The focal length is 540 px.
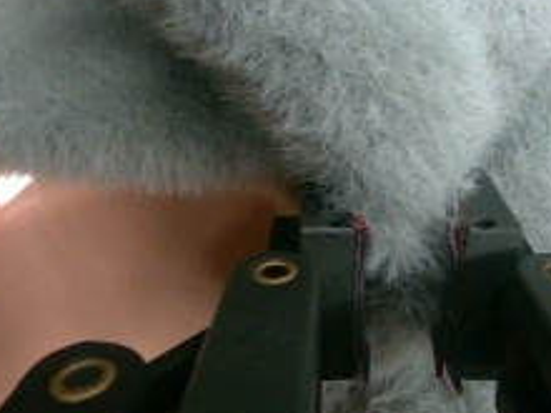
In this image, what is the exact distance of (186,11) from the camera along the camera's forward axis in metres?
0.077

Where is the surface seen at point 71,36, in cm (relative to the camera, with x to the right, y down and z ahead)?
(-3.4, -2.9, 9.3)

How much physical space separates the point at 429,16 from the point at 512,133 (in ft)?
0.091

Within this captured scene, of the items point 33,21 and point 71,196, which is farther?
point 71,196

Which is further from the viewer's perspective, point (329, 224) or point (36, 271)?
point (36, 271)

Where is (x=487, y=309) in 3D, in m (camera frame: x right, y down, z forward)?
(0.030, 0.015, 0.076)

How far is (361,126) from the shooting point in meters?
0.080

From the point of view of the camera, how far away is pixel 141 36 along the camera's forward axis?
0.094 m

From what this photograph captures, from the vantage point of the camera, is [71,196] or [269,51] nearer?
[269,51]

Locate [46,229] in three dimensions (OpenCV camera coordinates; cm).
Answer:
(-7.0, 0.7, 17.7)

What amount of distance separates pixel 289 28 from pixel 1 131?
50 millimetres

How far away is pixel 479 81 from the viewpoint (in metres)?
0.083

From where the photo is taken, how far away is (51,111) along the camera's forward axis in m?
0.092

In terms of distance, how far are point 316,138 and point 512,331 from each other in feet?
0.128

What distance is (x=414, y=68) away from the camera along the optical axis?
79mm

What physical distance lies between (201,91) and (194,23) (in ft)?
0.064

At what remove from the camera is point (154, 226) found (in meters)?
0.182

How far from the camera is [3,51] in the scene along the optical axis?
3.60 inches

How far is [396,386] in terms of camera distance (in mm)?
87

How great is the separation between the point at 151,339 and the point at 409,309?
0.355 ft

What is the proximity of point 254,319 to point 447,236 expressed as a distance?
37 millimetres
